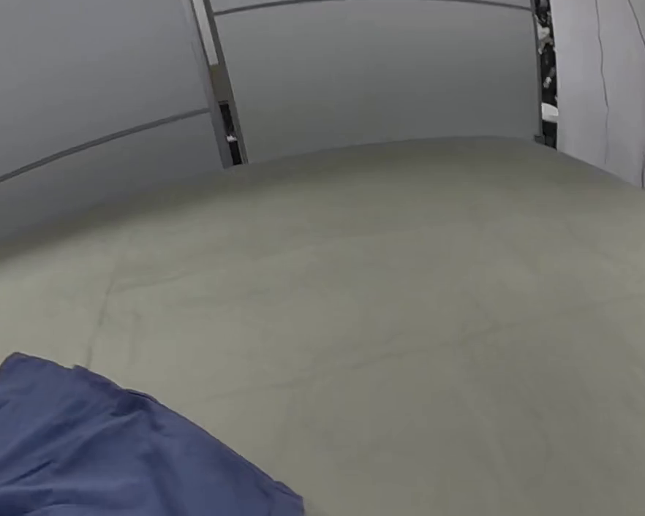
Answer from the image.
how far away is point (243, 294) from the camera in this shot The depth is 0.407 m.
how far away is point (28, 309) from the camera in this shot The depth is 0.444 m.
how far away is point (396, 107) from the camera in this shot The depth is 1.412 m.
